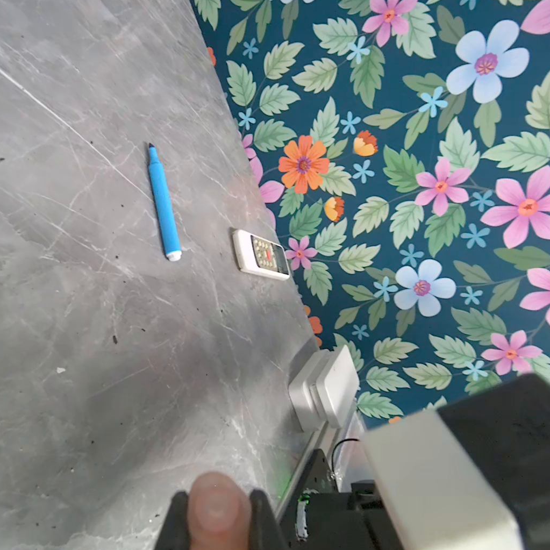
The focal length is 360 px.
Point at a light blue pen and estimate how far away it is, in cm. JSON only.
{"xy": [159, 187], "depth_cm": 37.0}
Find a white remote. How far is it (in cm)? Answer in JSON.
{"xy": [260, 254], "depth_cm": 49.7}
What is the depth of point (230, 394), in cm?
38.7
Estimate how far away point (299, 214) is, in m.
0.66
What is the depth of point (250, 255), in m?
0.48
